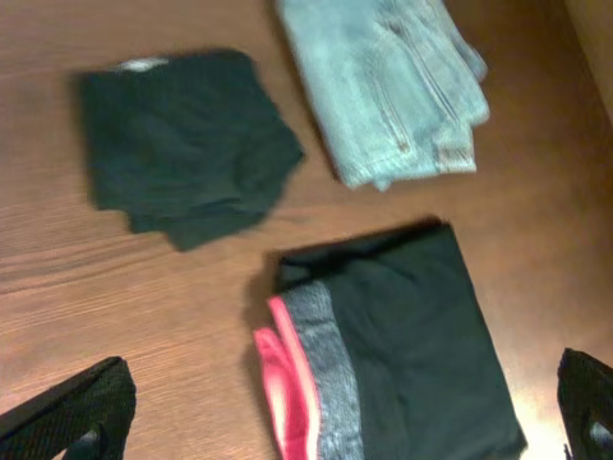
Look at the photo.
Query: What's the distance from my viewpoint to the spot at pixel (499, 46)? Reply in plain English.
Result: Around 44.3 cm.
Query: Estimate how far from the lens the spot at pixel (33, 173) is. Reply in plain English.
Result: It's 34.6 cm away.
Query: When you look at this photo, can you tell me which of the two, the spot at pixel (607, 308) or the spot at pixel (227, 284), is positioned farther away from the camera that took it? Reply in plain English.
Result: The spot at pixel (607, 308), it's more distant.
Query: What distance is the spot at pixel (480, 274) from the camera at? Reply in plain English.
Result: Approximately 39.5 cm.
Query: Is the camera more than 70 cm away from the spot at pixel (139, 226)?
Result: Nope.
Query: Looking at this photo, what's the depth of the spot at pixel (330, 390)? Reply in plain English.
Result: About 30.3 cm from the camera.
Query: How far apart are the spot at pixel (607, 308) and the spot at pixel (33, 173) in real space, point to point? Reply in plain English.
Result: 55.3 cm
